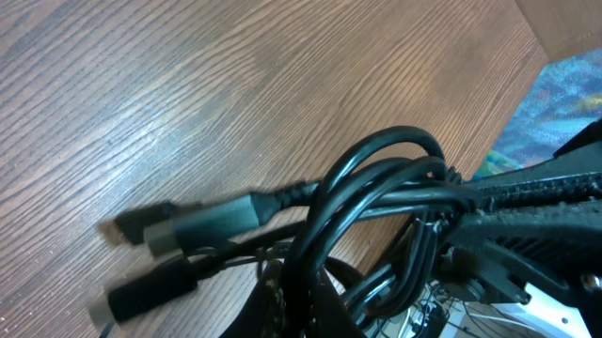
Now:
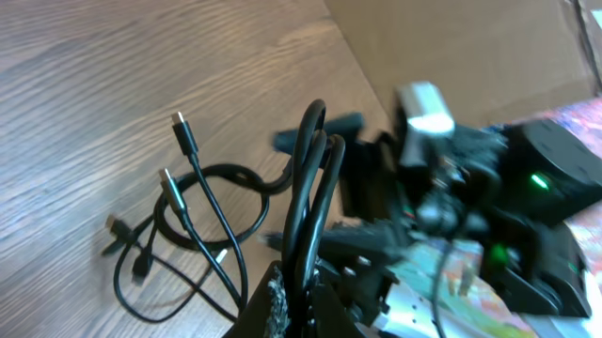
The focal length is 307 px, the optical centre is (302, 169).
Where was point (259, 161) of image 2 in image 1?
[342, 95]
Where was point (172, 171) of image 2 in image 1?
[238, 112]
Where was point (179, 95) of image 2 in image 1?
[239, 19]
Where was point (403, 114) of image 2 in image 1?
moved
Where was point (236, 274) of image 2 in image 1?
hidden
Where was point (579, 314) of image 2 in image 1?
out of view
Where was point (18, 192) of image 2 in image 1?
[84, 145]
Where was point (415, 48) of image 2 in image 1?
out of view
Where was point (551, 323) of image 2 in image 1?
out of view
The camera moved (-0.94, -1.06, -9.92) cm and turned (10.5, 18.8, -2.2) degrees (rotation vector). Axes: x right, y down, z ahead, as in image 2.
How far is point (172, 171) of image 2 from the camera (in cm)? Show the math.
Same point in image 1: (238, 112)
Lens distortion: small
Corrected for the turn = (238, 112) rotated by (-10.5, -18.8, 2.2) degrees = (124, 161)
Disparity in x = 124 - 172 = -48 px
Pixels from centre = 124 - 302 = -178 px
Depth = (focal length · move right - pixels from centre · move ahead) / disparity = (307 · (-0.94) - (-178) · (-9.92)) / (-48) = (-288.58 - 1765.76) / (-48) = -2054.34 / (-48) = 42.8 cm
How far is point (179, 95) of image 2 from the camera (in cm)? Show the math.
Same point in image 1: (239, 19)
Lens distortion: small
Corrected for the turn = (239, 19) rotated by (-10.5, -18.8, 2.2) degrees = (137, 66)
Disparity in x = 137 - 179 = -42 px
Pixels from centre = 137 - 302 = -165 px
Depth = (focal length · move right - pixels from centre · move ahead) / disparity = (307 · (-0.94) - (-165) · (-9.92)) / (-42) = (-288.58 - 1636.8) / (-42) = -1925.38 / (-42) = 45.8 cm
